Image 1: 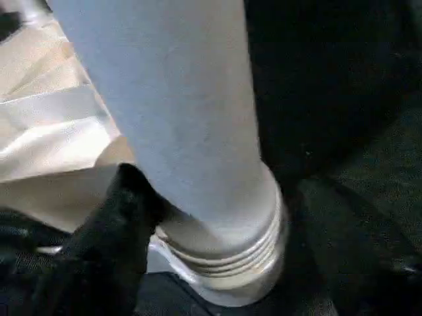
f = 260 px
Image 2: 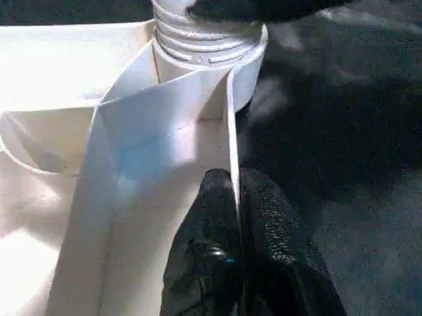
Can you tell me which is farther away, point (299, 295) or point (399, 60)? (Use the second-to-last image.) Point (399, 60).
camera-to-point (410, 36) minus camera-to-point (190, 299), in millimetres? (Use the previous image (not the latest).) 142 mm.
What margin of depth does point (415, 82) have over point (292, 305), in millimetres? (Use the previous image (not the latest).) 99 mm.
